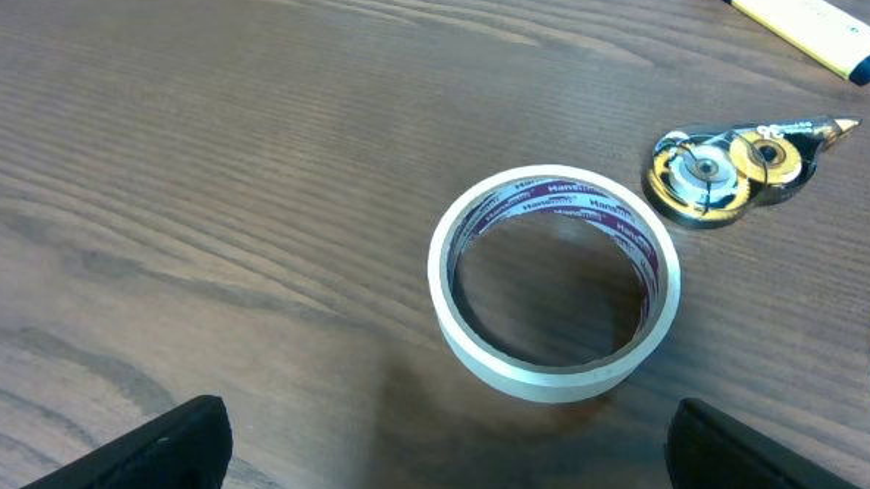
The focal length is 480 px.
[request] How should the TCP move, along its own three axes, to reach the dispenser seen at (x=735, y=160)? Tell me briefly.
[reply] The fingertips need to go 12.5 centimeters right, 1.9 centimeters up and 12.9 centimeters forward.
